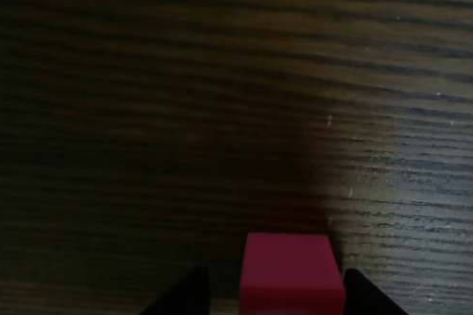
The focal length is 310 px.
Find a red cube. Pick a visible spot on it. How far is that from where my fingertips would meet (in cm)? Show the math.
Where the fingertips would meet: at (272, 287), depth ~ 9.6 cm
Red cube: at (292, 289), depth ~ 7.6 cm
Forward = object depth - fingertip depth = 7.6 - 9.6 = -2.0 cm
Right of the fingertips ~ 0.5 cm
Down from the fingertips ~ -0.7 cm
Distance = sqrt(forward**2 + right**2 + down**2) = sqrt((-2.0)**2 + 0.5**2 + (-0.7)**2) = 2.2 cm
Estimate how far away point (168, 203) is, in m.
0.10
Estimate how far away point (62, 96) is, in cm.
8.8
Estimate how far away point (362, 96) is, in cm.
8.7
